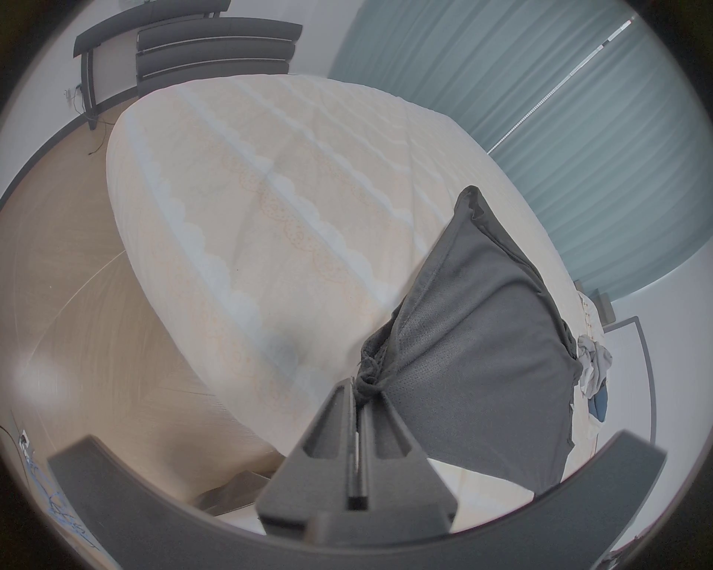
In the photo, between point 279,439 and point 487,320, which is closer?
point 279,439

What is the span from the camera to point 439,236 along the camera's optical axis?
0.640ft

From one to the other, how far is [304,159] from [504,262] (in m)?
0.298

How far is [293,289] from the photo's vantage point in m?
0.112

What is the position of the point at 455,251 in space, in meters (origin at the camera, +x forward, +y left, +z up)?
(0.193, -0.109, 0.037)

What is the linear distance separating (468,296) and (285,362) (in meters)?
0.171

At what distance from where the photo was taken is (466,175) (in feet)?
1.192

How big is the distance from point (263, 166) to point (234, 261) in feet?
0.290

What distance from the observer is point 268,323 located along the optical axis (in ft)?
0.328

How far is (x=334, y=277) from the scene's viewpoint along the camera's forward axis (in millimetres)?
126

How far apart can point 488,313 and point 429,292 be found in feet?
0.311

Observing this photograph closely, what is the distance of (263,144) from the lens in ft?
0.466

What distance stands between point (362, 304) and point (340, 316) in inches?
0.71

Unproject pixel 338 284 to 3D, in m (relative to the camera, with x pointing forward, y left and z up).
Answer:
(0.125, 0.011, 0.001)

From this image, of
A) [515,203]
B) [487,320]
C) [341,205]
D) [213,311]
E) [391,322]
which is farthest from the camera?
[515,203]

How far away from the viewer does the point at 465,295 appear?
0.172 meters

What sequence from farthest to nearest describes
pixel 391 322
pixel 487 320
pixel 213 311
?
1. pixel 487 320
2. pixel 391 322
3. pixel 213 311

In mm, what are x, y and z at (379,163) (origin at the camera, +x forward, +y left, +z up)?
(205, -29, 145)

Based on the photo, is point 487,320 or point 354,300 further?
point 487,320

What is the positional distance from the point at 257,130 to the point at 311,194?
103 mm

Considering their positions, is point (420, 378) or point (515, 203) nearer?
point (420, 378)

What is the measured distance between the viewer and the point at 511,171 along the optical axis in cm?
101.1

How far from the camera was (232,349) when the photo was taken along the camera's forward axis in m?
0.091
